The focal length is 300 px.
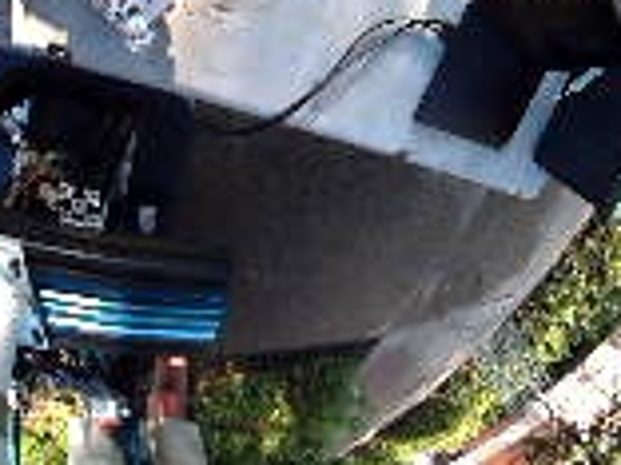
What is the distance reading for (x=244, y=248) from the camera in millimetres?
1232

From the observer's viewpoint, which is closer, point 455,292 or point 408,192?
point 408,192

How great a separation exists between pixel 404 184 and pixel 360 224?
0.269m

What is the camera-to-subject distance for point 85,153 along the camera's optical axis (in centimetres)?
49.5

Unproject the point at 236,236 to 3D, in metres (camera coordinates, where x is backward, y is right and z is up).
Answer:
(-1.182, -0.286, -0.021)

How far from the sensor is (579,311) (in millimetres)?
2895

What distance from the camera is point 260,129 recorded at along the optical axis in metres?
0.457

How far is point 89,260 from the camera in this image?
273mm

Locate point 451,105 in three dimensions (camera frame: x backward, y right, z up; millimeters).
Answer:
(-502, 273, 237)

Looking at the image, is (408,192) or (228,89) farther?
(408,192)

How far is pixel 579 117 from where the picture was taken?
559 mm

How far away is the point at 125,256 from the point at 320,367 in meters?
2.039

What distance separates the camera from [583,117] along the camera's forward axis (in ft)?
1.796

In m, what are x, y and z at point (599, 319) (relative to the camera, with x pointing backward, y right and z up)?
(-2.707, 3.460, -1.347)

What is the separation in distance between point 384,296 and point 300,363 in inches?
29.60

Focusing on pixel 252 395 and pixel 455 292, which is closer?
pixel 252 395

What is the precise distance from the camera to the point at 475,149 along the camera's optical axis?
0.631 metres

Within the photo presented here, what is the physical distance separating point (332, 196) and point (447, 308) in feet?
5.796

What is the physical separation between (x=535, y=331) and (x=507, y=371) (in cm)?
74.3

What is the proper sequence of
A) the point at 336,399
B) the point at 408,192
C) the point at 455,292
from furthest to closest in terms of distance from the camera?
1. the point at 455,292
2. the point at 336,399
3. the point at 408,192

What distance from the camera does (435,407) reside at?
4.303 metres

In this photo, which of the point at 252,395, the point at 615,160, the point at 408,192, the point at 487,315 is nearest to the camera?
the point at 615,160

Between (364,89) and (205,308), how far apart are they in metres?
0.396
